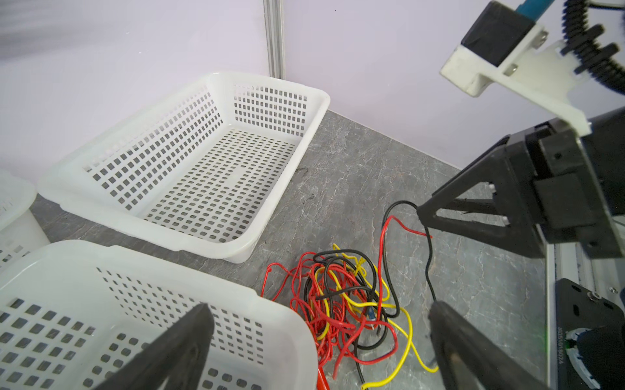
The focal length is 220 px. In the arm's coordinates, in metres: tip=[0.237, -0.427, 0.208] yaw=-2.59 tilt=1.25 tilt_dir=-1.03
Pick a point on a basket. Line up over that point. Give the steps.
Basket: pixel (183, 177)
Where the gripper would land: (308, 360)
Gap right in the picture ≈ -0.225 m
Gap up in the picture ≈ 0.264 m
Picture right, in the arm's axes = (cos(yaw), sin(yaw)) = (cos(-2.59), sin(-2.59)) = (-0.852, -0.524)
Picture up, in the arm's axes = (-sin(yaw), cos(yaw)) = (0.524, -0.852)
Move = gap right · picture right + gap up · picture up = -0.225 · (-0.852, -0.524) + 0.264 · (0.524, -0.852) = (0.330, -0.107) m
New position = tip + move = (0.237, -0.427) + (0.330, -0.107) = (0.567, -0.534) m
Length of the move = √(0.330² + (-0.107)²) = 0.347 m
Lined up before moving (within 0.02 m)? 0.347 ≥ 0.02, so no
